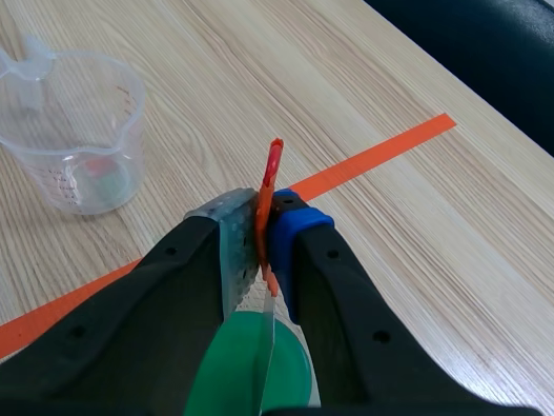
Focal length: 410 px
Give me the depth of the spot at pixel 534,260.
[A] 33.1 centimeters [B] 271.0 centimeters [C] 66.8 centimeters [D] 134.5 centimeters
A

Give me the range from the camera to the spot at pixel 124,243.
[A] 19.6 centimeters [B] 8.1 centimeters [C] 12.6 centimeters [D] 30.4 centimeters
D

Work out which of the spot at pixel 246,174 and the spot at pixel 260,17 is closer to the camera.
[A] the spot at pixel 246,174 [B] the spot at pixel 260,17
A

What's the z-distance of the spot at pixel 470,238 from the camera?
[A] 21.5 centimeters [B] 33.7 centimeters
B

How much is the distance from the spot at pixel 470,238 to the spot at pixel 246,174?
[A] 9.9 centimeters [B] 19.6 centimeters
B

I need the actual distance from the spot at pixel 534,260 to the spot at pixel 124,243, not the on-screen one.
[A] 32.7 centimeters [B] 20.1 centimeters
A

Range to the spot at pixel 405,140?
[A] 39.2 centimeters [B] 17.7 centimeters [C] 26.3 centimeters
A

